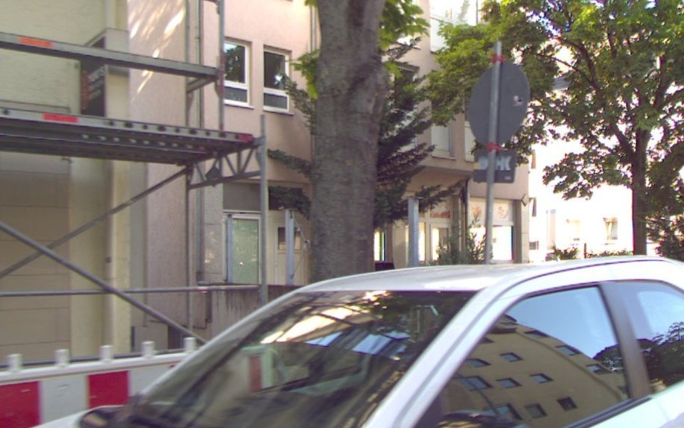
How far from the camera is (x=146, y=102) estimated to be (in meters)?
18.5

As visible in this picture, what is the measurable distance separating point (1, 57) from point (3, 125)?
4.83ft

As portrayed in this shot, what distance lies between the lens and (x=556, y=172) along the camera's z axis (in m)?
15.2

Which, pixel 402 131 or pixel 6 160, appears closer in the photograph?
pixel 6 160

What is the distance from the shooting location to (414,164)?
648 inches

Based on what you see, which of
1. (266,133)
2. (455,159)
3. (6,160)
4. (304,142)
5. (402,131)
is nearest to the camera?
(266,133)

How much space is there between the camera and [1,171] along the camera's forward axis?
6593 millimetres

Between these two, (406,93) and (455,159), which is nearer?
(406,93)

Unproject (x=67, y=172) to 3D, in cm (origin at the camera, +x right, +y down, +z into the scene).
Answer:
(-256, -37, 693)

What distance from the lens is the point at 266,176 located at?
5.88 meters

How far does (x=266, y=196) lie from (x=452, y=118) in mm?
15029

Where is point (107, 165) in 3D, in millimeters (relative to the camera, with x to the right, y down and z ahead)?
(-2231, -443, 7082)

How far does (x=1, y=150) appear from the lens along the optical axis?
6599 mm

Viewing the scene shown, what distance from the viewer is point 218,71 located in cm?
662

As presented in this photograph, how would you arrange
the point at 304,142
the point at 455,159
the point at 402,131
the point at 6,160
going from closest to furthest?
the point at 6,160
the point at 402,131
the point at 304,142
the point at 455,159

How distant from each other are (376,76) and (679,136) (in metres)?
18.0

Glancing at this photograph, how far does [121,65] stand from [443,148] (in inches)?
571

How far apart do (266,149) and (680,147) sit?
610 inches

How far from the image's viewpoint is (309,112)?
59.1 feet

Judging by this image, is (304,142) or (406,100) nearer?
(406,100)

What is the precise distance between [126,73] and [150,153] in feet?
3.18

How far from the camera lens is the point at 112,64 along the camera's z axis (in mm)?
6329

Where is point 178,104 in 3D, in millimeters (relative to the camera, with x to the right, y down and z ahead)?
(-3783, -2436, 17269)
